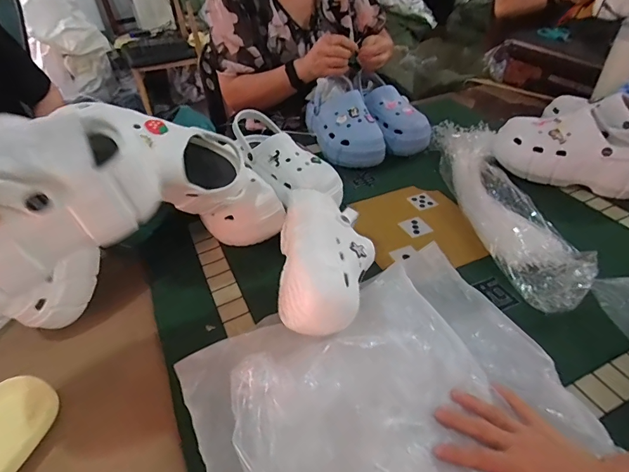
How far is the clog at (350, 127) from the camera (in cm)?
85.3
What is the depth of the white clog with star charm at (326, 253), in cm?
51.2
